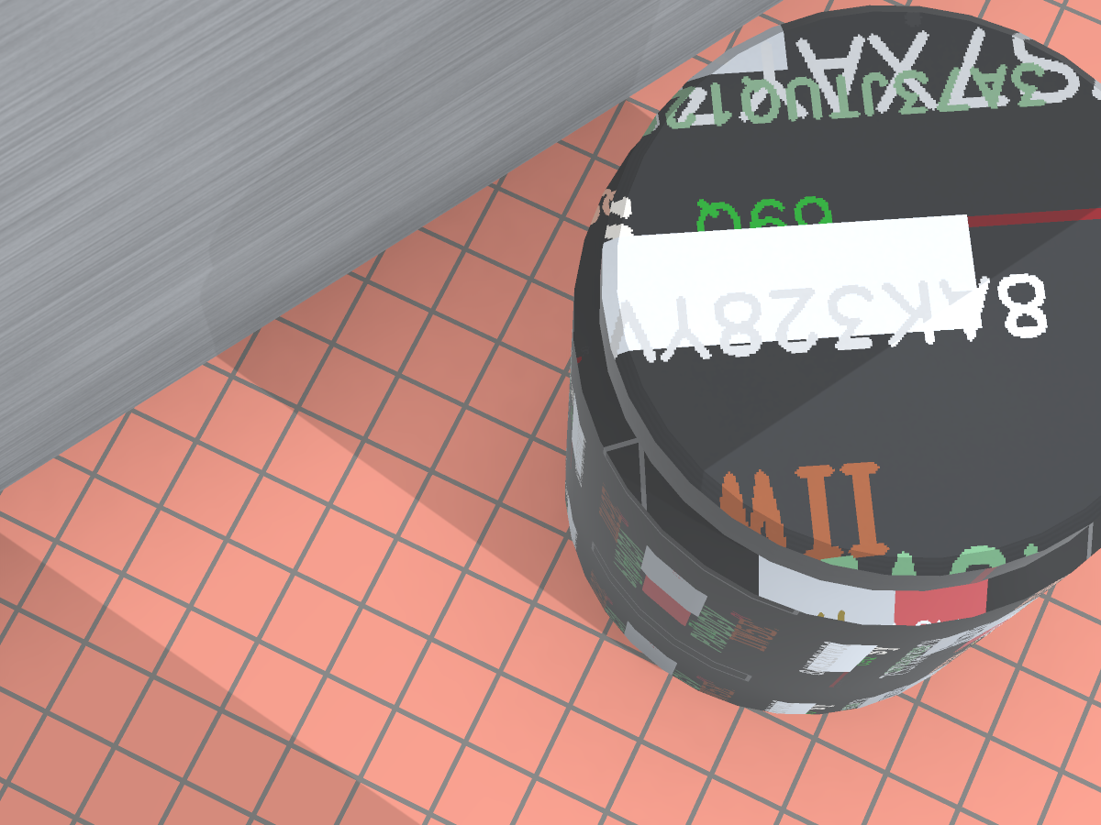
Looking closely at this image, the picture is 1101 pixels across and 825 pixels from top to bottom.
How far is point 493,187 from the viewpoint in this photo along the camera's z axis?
410mm

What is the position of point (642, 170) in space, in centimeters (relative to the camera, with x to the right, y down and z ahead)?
(1.3, -3.3, 27.3)

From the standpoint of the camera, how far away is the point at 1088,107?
27.6cm

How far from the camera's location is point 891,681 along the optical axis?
0.340 metres

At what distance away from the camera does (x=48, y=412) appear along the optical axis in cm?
36.1

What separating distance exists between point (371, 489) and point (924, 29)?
6.26 inches

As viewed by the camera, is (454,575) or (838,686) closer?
(838,686)

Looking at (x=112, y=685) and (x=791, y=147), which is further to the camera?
(x=112, y=685)

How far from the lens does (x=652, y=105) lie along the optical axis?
0.415 m

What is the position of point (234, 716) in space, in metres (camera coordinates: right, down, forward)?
(-0.061, 0.058, 0.380)

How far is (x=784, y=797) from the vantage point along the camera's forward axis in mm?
377

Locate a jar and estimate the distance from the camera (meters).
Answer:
[842, 357], 0.266 meters

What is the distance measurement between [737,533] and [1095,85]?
8.1 centimetres

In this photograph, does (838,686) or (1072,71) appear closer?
(1072,71)

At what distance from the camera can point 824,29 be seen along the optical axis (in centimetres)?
27.9

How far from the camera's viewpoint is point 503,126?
375 millimetres

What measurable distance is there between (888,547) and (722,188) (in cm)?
5.4

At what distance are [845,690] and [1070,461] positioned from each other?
0.092 meters
